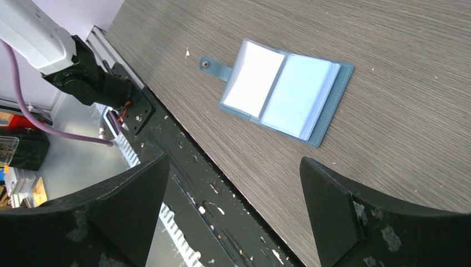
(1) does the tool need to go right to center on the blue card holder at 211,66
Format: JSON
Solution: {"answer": false}
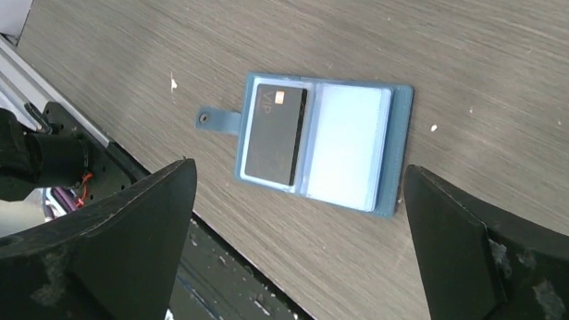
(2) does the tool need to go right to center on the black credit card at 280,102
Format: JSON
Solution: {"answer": false}
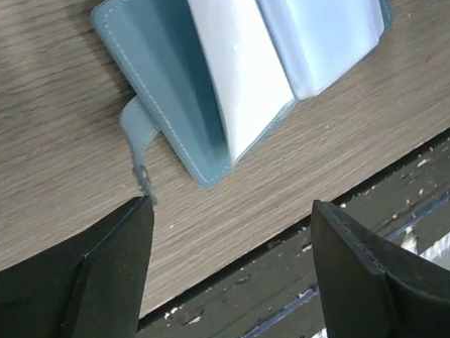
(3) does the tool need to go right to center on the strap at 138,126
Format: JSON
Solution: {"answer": false}
